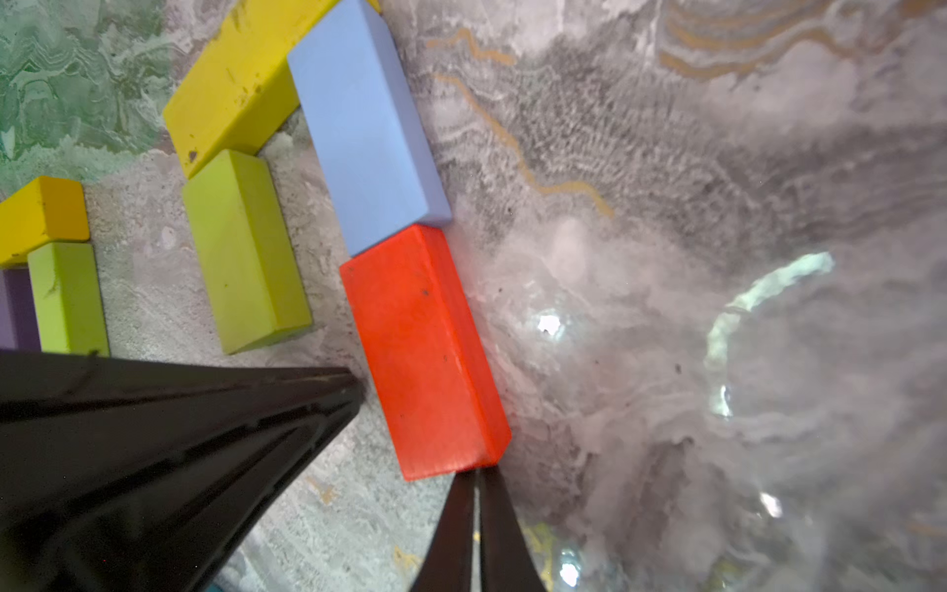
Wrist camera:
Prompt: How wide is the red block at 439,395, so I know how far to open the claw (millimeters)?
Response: approx. 31 millimeters

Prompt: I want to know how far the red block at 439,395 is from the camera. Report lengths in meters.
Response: approx. 0.086 meters

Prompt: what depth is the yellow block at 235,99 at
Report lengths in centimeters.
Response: approx. 10.8 centimeters

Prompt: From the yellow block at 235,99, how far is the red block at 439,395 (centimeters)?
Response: approx. 11.1 centimeters

